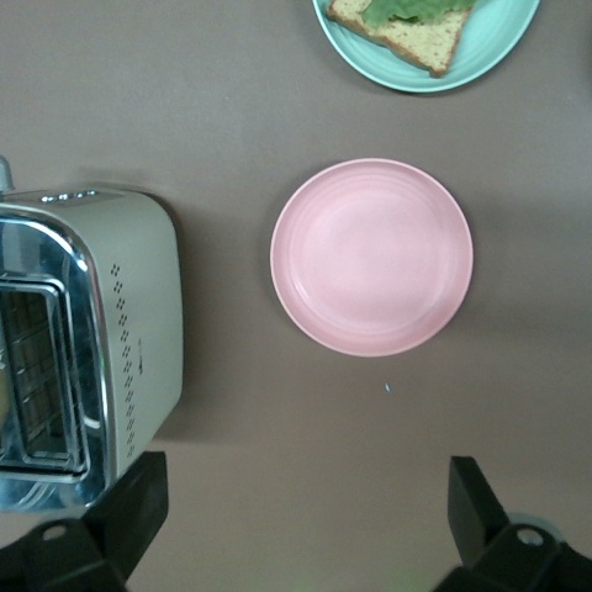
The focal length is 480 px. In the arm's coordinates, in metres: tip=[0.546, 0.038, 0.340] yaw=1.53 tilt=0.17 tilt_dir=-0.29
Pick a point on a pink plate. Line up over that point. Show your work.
Pink plate: pixel (371, 273)
Spot straight below the gripper: (343, 277)
Error right in the image ≈ 0.030 m
Error up in the image ≈ 0.005 m
Image right, in the arm's axes = (cos(yaw), sin(yaw)) = (cos(1.53), sin(1.53)) = (0.041, 0.999)
Image up, in the arm's axes = (-sin(yaw), cos(yaw)) = (-0.999, 0.041)
Move = error right * image right + error up * image up = 0.030 * (0.041, 0.999) + 0.005 * (-0.999, 0.041) = (-0.004, 0.030) m
Goal = tip + move = (0.546, 0.038) + (-0.004, 0.030) = (0.542, 0.068) m
Distance to move = sqrt((-0.004)^2 + 0.030^2) = 0.030 m
Lined up already (within 0.02 m)? 0.030 >= 0.02, so no
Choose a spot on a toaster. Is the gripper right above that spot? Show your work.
Toaster: pixel (126, 321)
Spot straight below the gripper: (343, 277)
Error right in the image ≈ -0.167 m
Error up in the image ≈ -0.006 m
Image right, in the arm's axes = (cos(yaw), sin(yaw)) = (cos(1.53), sin(1.53)) = (0.041, 0.999)
Image up, in the arm's axes = (-sin(yaw), cos(yaw)) = (-0.999, 0.041)
Move = error right * image right + error up * image up = -0.167 * (0.041, 0.999) + (-0.006) * (-0.999, 0.041) = (-0.001, -0.167) m
Goal = tip + move = (0.546, 0.038) + (-0.001, -0.167) = (0.545, -0.129) m
Distance to move = sqrt((-0.001)^2 + (-0.167)^2) = 0.167 m
Lined up (within 0.02 m)? 0.167 >= 0.02, so no
